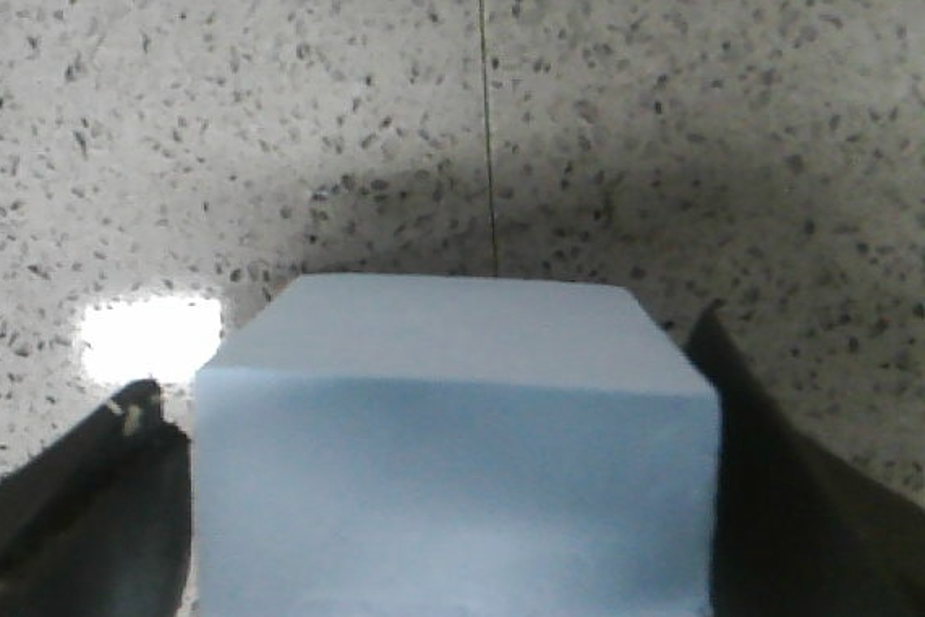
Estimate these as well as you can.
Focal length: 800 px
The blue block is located 0.026 m from the end effector's fingertips.
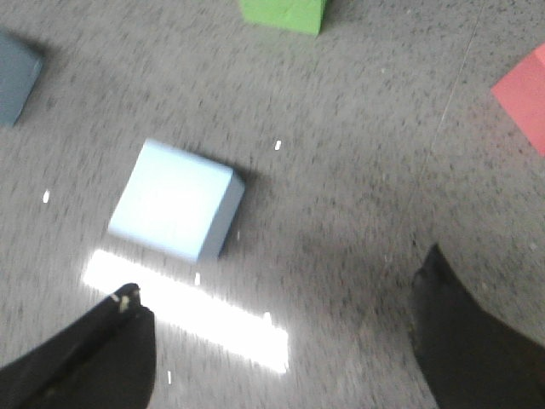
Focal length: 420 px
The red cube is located 0.255 m from the end effector's fingertips.
